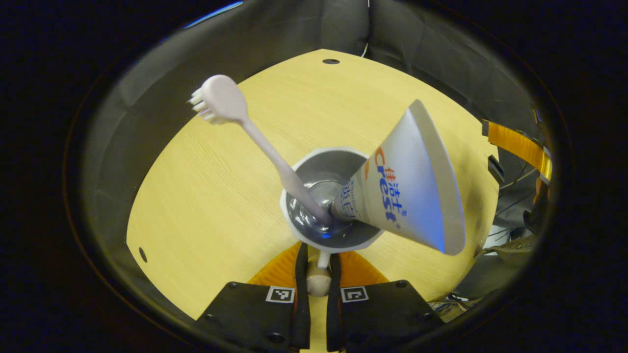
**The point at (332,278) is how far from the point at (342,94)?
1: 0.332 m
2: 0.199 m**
1

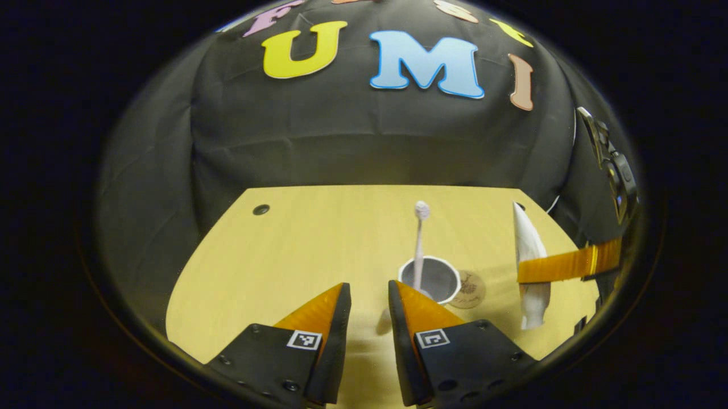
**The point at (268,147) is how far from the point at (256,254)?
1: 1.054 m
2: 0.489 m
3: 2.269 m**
2

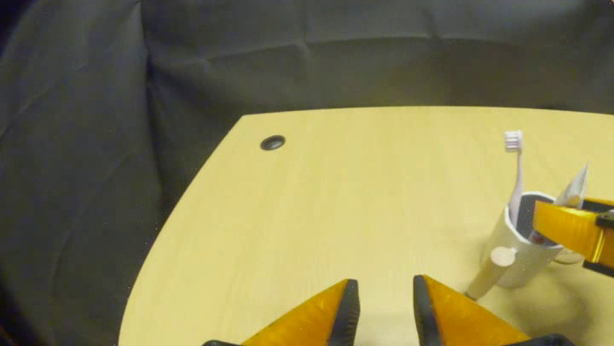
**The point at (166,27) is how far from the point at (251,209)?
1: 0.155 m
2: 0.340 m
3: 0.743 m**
3

